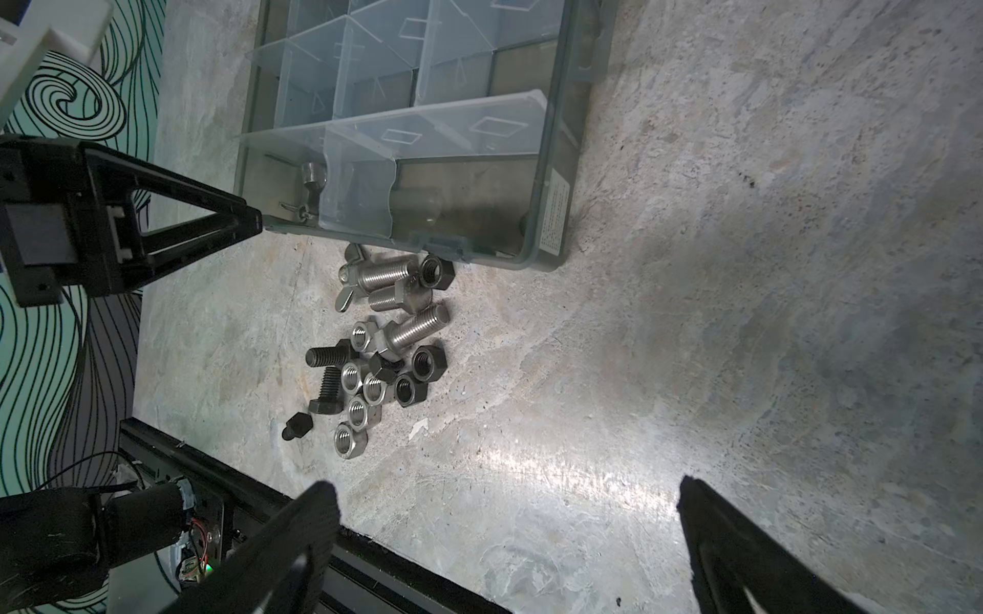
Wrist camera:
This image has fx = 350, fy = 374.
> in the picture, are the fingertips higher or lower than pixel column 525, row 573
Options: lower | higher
higher
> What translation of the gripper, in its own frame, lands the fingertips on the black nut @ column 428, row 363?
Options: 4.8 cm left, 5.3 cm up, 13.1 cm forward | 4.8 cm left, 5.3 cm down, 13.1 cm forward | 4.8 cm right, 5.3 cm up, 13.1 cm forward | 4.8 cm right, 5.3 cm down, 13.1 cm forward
4.8 cm left, 5.3 cm down, 13.1 cm forward
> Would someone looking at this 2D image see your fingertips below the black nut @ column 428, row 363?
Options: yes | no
yes
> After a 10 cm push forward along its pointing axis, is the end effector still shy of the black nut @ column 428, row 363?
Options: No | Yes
Yes
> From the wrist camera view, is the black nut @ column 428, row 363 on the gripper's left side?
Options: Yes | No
Yes
